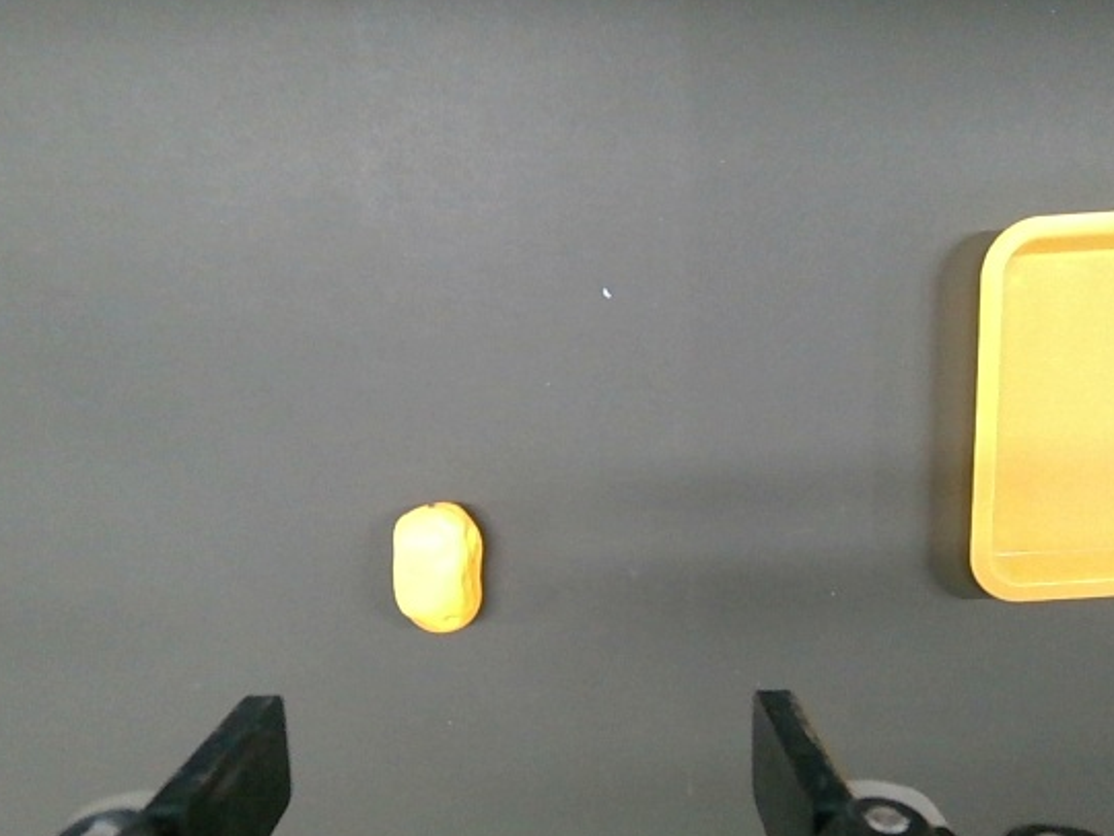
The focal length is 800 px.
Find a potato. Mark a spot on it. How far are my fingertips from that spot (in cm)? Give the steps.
Where the fingertips would meet: pixel (522, 745), depth ≈ 16.4 cm
Potato: pixel (437, 569), depth ≈ 52.9 cm
Ahead = object depth − fingertip depth = 52.9 − 16.4 = 36.5 cm
Right of the fingertips ≈ -7.9 cm
Down from the fingertips ≈ 2.1 cm
Straight-line distance = √(ahead² + right² + down²) = √(36.5² + (-7.9)² + 2.1²) = 37.4 cm
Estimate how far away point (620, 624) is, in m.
0.587
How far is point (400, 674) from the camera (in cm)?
59.7
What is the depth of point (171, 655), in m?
0.595
